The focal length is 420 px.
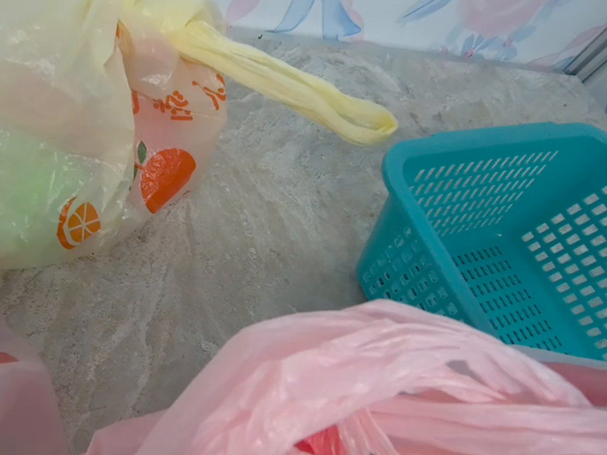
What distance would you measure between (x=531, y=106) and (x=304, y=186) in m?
0.400

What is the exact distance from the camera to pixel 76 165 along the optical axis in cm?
21.8

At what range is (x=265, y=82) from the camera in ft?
0.948

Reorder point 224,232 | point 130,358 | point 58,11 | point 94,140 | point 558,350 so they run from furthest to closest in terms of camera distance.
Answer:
1. point 558,350
2. point 224,232
3. point 130,358
4. point 94,140
5. point 58,11

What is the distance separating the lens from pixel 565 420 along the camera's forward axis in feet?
0.415

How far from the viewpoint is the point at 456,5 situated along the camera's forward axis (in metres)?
0.635

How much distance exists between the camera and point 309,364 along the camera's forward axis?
0.340 feet

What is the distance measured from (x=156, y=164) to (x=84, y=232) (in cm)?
6.4

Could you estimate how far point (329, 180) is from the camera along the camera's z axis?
1.391ft

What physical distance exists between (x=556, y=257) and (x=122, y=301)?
39.7 cm

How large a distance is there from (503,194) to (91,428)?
385mm

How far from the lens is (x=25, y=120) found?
0.628 ft

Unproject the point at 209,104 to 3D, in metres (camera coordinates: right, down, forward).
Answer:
(-0.065, -0.077, 0.286)

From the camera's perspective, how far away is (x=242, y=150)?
0.396 m

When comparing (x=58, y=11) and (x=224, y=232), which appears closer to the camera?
(x=58, y=11)

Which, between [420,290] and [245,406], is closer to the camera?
[245,406]

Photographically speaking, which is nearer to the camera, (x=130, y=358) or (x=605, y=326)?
(x=130, y=358)

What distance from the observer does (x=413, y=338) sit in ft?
0.397

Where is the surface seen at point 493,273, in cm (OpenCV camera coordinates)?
(17.0, 4.4, 45.0)

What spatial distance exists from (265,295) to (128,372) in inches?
4.61

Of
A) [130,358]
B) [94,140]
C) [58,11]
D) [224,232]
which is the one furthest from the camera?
[224,232]

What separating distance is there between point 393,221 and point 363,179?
0.465 ft

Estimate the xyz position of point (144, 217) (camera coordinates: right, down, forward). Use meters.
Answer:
(-0.109, -0.007, 0.275)
